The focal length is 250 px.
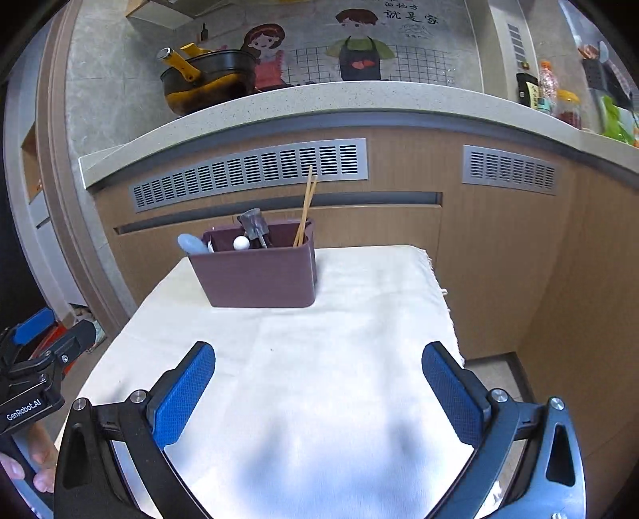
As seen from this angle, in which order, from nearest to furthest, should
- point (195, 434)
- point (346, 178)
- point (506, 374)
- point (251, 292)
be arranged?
point (195, 434) < point (251, 292) < point (346, 178) < point (506, 374)

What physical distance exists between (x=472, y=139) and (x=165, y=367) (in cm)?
63.8

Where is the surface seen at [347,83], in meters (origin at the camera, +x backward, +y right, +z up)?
(-0.317, 0.047, 0.309)

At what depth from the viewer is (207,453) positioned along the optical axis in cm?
17.5

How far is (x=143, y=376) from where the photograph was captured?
0.254m

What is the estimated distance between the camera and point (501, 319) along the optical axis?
57.2cm

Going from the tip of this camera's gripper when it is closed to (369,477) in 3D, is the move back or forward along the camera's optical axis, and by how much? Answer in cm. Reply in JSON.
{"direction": "forward", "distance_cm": 2.2}

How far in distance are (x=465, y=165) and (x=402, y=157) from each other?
0.131m

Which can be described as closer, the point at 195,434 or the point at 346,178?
the point at 195,434

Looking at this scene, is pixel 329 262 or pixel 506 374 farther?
pixel 506 374

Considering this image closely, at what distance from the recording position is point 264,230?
1.132ft

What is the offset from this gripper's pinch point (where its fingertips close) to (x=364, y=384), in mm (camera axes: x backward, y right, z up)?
(-108, 47, -83)

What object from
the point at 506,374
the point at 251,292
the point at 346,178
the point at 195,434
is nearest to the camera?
the point at 195,434

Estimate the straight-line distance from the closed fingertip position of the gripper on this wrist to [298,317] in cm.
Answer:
21.3

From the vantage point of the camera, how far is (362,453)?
0.173 m

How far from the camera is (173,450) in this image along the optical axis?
0.171 metres

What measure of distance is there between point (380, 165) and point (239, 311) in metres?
0.350

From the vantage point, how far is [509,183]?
381 mm

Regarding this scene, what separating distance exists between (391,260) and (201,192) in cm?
41.5

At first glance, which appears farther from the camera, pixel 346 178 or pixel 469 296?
pixel 469 296

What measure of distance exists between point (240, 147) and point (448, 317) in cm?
46.0

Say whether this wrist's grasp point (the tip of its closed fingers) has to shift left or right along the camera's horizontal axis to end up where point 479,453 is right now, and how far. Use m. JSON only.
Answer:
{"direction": "right", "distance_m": 0.042}

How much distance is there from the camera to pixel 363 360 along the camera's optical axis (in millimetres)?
266

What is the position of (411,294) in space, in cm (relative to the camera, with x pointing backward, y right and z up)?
(-34.9, 13.8, -3.4)

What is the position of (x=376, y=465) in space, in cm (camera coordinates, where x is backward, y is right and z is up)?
(-16.0, 5.0, -16.8)

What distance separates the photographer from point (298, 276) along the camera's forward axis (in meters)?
0.327

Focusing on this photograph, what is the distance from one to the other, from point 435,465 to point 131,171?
2.523 ft
